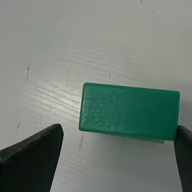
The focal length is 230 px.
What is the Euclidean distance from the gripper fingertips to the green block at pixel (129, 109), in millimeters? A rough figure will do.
19 mm.
